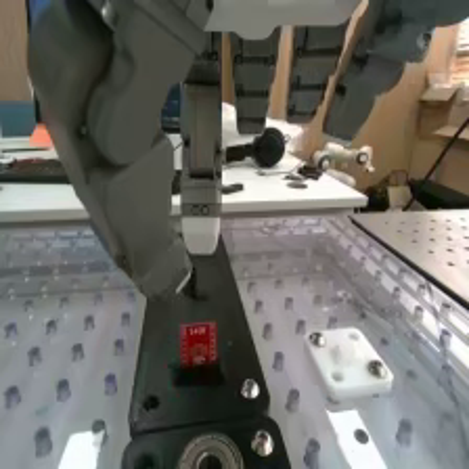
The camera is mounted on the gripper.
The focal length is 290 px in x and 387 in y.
### Find the true width of the small red pcb board at (199, 340).
1.9 cm

### Please tell me the depth of the small red pcb board at (199, 340) as seen from the camera.
Options: 15.5 cm | 29.4 cm | 55.9 cm | 106.3 cm
15.5 cm

